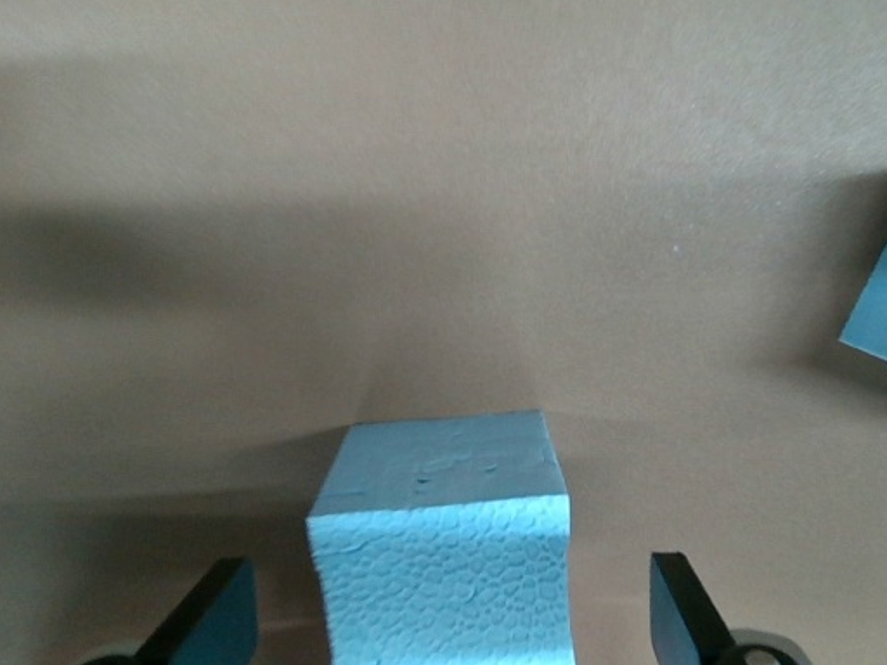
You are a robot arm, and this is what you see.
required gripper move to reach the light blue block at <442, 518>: Left 0.1 cm, up 1.9 cm and back 1.6 cm.
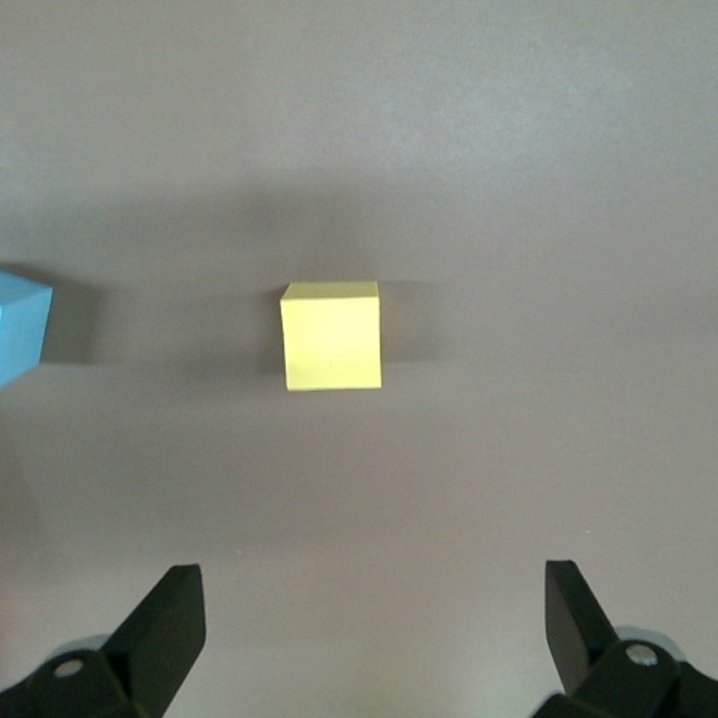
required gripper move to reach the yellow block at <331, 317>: Left 3.9 cm, up 6.3 cm and forward 20.9 cm.
